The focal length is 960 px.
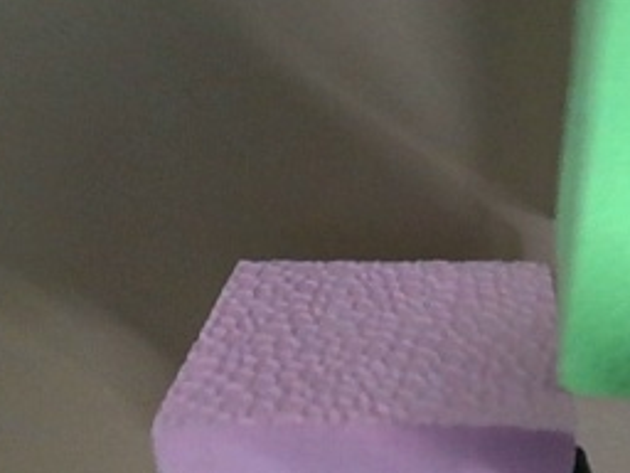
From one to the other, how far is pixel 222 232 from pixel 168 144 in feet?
0.07

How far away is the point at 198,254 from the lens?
0.663 ft

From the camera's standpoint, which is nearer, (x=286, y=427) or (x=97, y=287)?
(x=286, y=427)

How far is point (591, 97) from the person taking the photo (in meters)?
0.12

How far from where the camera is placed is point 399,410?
0.408 ft

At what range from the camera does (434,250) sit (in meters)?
0.19

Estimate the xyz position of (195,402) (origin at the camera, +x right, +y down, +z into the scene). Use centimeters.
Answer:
(-1.5, 2.1, 12.9)

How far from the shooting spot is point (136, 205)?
0.20 meters

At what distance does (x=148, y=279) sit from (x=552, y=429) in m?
0.11

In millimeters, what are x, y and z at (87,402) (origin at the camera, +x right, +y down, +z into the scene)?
(-49, 36, 221)

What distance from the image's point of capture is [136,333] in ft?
0.70

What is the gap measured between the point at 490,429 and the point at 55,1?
12.0 centimetres

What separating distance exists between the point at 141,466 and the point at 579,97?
12.8 centimetres

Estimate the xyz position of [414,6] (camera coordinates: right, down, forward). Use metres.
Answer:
(0.019, -0.043, 0.173)

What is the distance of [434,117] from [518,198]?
2.3 centimetres

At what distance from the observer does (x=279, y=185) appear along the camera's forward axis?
0.19 metres

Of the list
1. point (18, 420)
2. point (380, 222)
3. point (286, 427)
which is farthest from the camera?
point (18, 420)

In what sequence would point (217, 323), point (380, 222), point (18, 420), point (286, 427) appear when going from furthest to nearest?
point (18, 420) → point (380, 222) → point (217, 323) → point (286, 427)

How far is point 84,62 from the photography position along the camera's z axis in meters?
0.19

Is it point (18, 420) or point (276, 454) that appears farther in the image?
point (18, 420)

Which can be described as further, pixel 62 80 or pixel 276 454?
pixel 62 80

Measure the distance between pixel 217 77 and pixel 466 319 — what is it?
0.07m

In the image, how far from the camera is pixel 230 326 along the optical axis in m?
0.15
